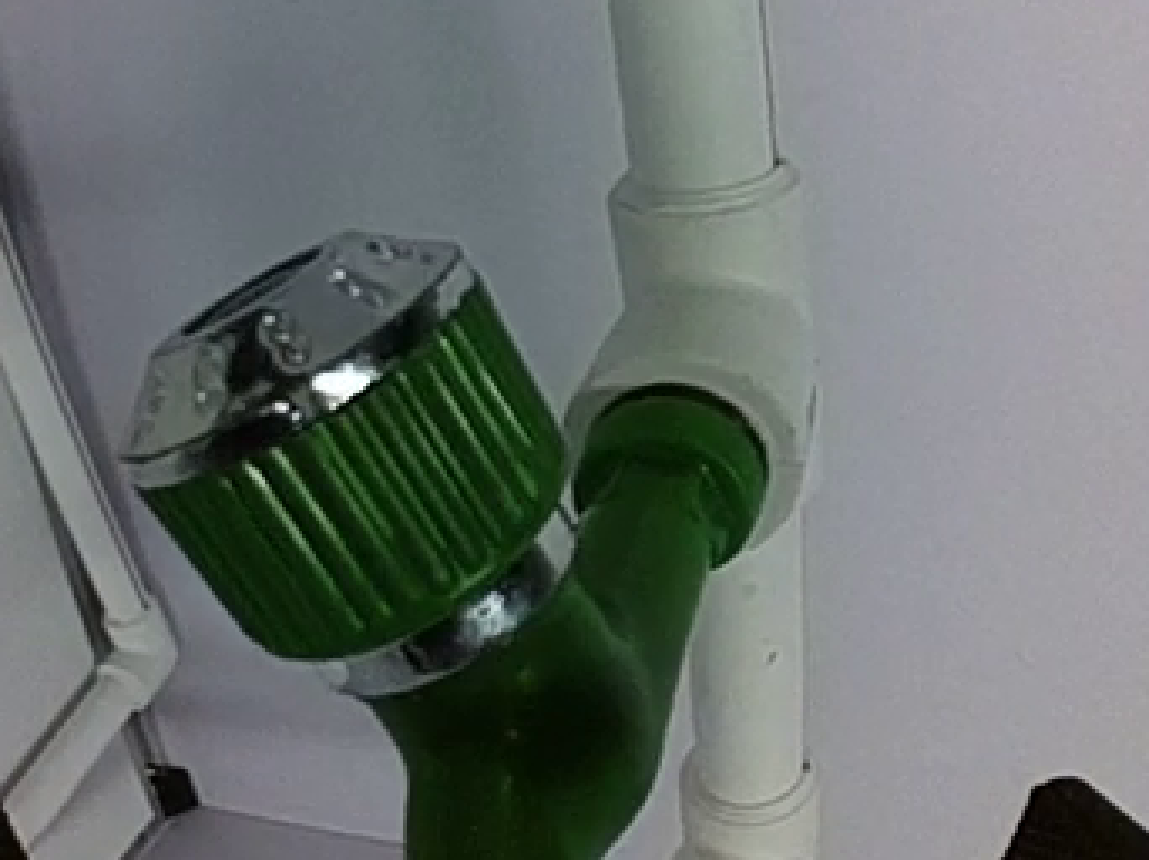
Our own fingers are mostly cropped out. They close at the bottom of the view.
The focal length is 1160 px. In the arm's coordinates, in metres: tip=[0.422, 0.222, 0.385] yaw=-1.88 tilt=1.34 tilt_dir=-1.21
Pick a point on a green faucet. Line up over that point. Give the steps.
Green faucet: pixel (482, 616)
Spot straight below the gripper: left of the picture
Gap right in the picture: about 0.006 m
Gap up in the picture: about 0.022 m
Picture right, in the arm's axes = (cos(yaw), sin(yaw)) = (cos(-1.88), sin(-1.88)) = (-0.304, -0.953)
Picture up, in the arm's axes = (-sin(yaw), cos(yaw)) = (0.953, -0.304)
Move = gap right * picture right + gap up * picture up = 0.006 * (-0.304, -0.953) + 0.022 * (0.953, -0.304) = (0.019, -0.012) m
Target = tip + move = (0.422, 0.222) + (0.019, -0.012) = (0.441, 0.210) m
Length of the move = sqrt(0.019^2 + (-0.012)^2) = 0.022 m
Lined up before moving (within 0.02 m)? 0.022 >= 0.02, so no
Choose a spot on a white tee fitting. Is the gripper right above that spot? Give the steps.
White tee fitting: pixel (720, 351)
Spot straight below the gripper: left of the picture
Gap right in the picture: about 0.075 m
Gap up in the picture: about 0.053 m
Picture right, in the arm's axes = (cos(yaw), sin(yaw)) = (cos(-1.88), sin(-1.88)) = (-0.304, -0.953)
Picture up, in the arm's axes = (-sin(yaw), cos(yaw)) = (0.953, -0.304)
Move = gap right * picture right + gap up * picture up = 0.075 * (-0.304, -0.953) + 0.053 * (0.953, -0.304) = (0.028, -0.088) m
Target = tip + move = (0.422, 0.222) + (0.028, -0.088) = (0.450, 0.134) m
Length of the move = sqrt(0.028^2 + (-0.088)^2) = 0.092 m
Lined up (within 0.02 m)? 0.092 >= 0.02, so no
